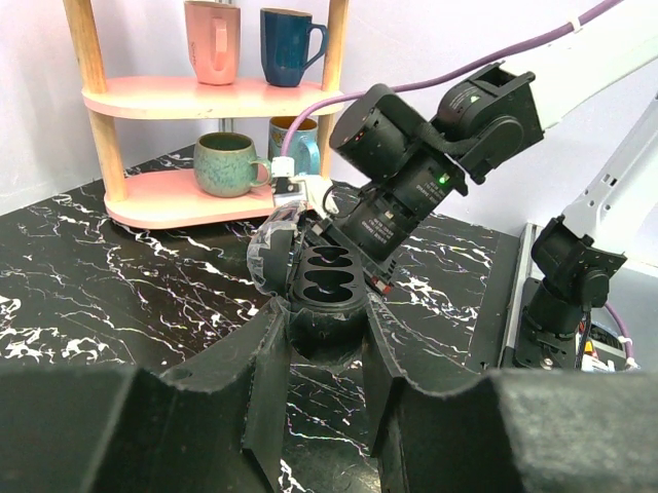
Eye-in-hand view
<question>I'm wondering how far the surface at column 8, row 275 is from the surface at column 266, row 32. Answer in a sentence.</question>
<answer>The direct distance between the surface at column 266, row 32 and the surface at column 8, row 275 works out to 50.4 cm.</answer>
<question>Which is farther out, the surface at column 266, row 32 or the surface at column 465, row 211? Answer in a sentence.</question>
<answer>When the surface at column 266, row 32 and the surface at column 465, row 211 are compared by camera distance, the farther is the surface at column 465, row 211.</answer>
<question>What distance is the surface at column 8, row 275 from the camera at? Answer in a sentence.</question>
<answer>From where the picture was taken, the surface at column 8, row 275 is about 50.8 cm away.</answer>
